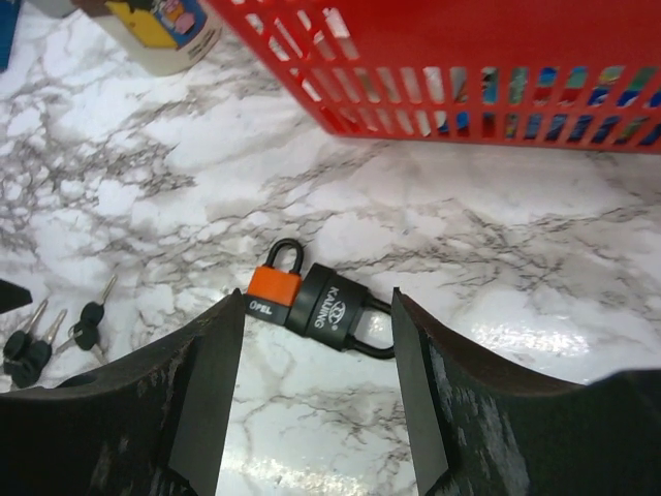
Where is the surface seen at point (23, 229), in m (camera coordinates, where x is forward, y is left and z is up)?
(0.458, 0.354, 0.023)

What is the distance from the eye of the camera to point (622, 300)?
10.63 inches

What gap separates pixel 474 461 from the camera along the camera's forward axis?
2.62 inches

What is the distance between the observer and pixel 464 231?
1.027 feet

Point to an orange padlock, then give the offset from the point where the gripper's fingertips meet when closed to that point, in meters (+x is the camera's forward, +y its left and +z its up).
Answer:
(276, 286), offset (0.174, 0.039, -0.009)

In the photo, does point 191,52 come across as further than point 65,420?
Yes

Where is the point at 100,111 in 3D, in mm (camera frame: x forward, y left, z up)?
(473, 274, 164)

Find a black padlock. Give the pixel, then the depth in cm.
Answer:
(332,310), 29.9 cm

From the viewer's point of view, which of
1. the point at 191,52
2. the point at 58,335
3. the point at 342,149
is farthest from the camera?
the point at 191,52

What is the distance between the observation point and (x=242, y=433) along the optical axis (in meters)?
0.32

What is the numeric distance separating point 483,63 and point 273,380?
26.6 cm

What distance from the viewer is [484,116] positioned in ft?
0.95

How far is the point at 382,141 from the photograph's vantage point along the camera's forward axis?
13.94 inches

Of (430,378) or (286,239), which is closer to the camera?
(430,378)

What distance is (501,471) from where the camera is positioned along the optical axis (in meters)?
0.06

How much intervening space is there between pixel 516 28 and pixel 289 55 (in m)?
0.13

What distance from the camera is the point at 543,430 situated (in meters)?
0.05

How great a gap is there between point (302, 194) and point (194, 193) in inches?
4.52
